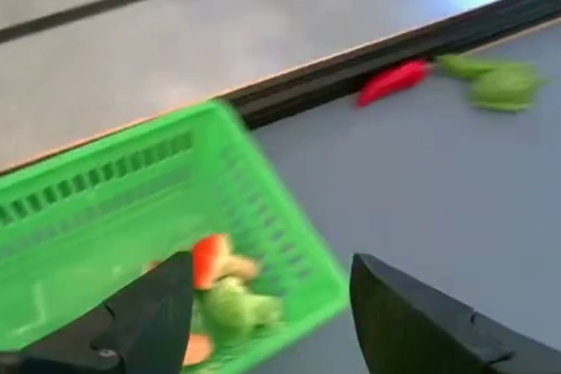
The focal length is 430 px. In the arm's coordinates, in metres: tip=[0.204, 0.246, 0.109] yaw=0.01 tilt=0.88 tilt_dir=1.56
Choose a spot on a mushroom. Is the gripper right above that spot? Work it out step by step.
Mushroom: at (216, 263)
Where the gripper would land: (246, 342)
Error right in the picture ≈ -0.013 m
Error up in the picture ≈ 0.039 m
Picture right, in the arm's axes = (cos(yaw), sin(yaw)) = (cos(0.01), sin(0.01)) = (1.000, 0.010)
Picture up, in the arm's axes = (-sin(yaw), cos(yaw)) = (-0.010, 1.000)
Move = error right × picture right + error up × picture up = -0.013 × (1.000, 0.010) + 0.039 × (-0.010, 1.000) = (-0.013, 0.039) m
New position = tip + move = (0.204, 0.246) + (-0.013, 0.039) = (0.191, 0.285) m
Length of the move = √((-0.013)² + 0.039²) = 0.041 m
Lined up (within 0.02 m)? 0.041 ≥ 0.02, so no
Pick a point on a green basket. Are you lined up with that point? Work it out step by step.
Green basket: at (11, 256)
Where the gripper would land: (246, 342)
Error right in the picture ≈ -0.114 m
Error up in the picture ≈ 0.043 m
Picture right, in the arm's axes = (cos(yaw), sin(yaw)) = (cos(0.01), sin(0.01)) = (1.000, 0.010)
Picture up, in the arm's axes = (-sin(yaw), cos(yaw)) = (-0.010, 1.000)
Move = error right × picture right + error up × picture up = -0.114 × (1.000, 0.010) + 0.043 × (-0.010, 1.000) = (-0.114, 0.042) m
New position = tip + move = (0.204, 0.246) + (-0.114, 0.042) = (0.090, 0.288) m
Length of the move = √((-0.114)² + 0.042²) = 0.121 m
Lined up (within 0.02 m)? 0.121 ≥ 0.02, so no
